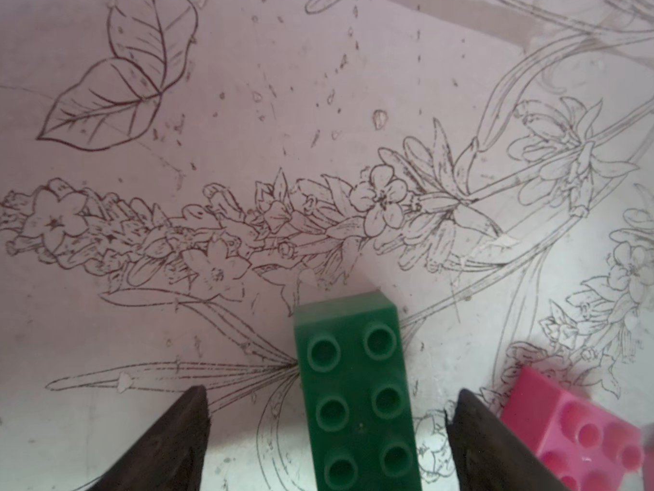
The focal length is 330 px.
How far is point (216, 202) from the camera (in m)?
0.11
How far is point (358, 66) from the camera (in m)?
0.11
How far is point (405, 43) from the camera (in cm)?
11.5
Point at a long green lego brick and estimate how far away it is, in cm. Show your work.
Pixel: (357, 406)
Opposite edges: (307, 418), (409, 403)
Span in the image = sqrt((409 - 307)^2 + (418 - 403)^2) = 103 px
Real span ≈ 3.0 cm
Depth = focal length * real span / span in the image = 330 * 3.0 / 103 = 9.6 cm
